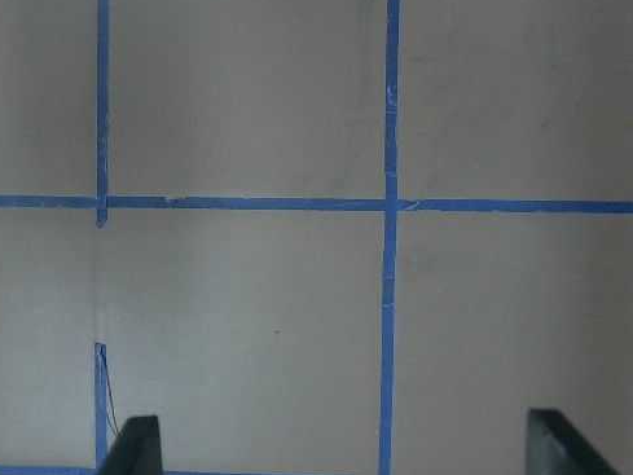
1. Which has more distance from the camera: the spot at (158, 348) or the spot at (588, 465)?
the spot at (158, 348)
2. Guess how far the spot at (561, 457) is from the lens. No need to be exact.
129 millimeters
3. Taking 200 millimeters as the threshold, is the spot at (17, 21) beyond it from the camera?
yes
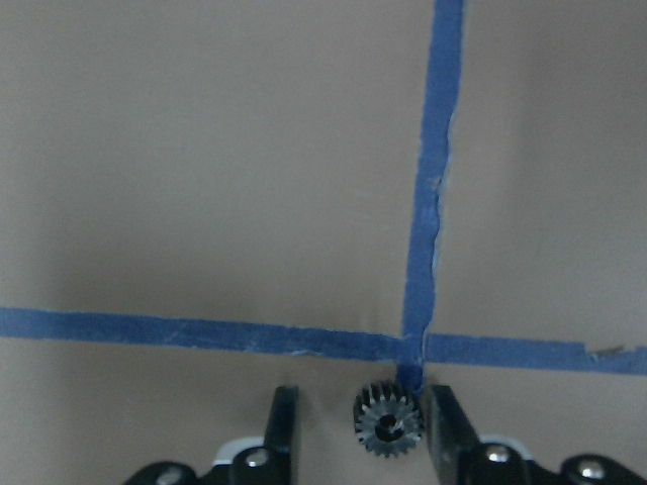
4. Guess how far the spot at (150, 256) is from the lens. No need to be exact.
153 millimeters
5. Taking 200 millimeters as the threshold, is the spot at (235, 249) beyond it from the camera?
no
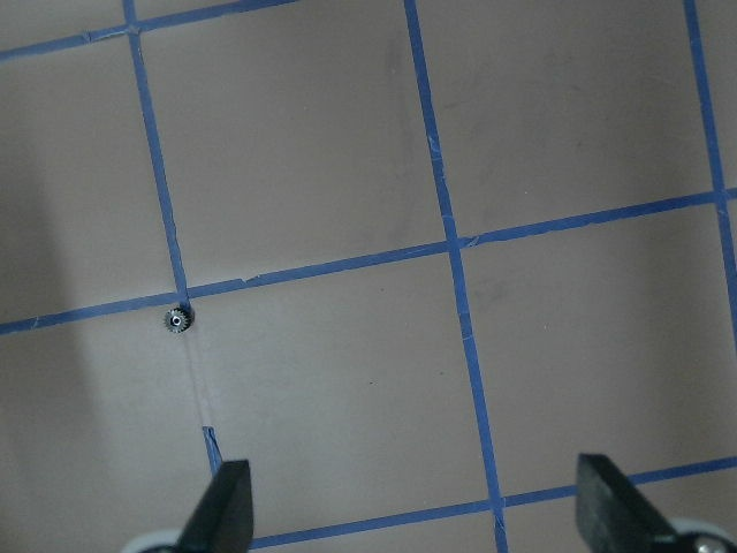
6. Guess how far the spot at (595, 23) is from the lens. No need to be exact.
462 millimeters
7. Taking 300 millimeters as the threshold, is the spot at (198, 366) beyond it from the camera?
yes
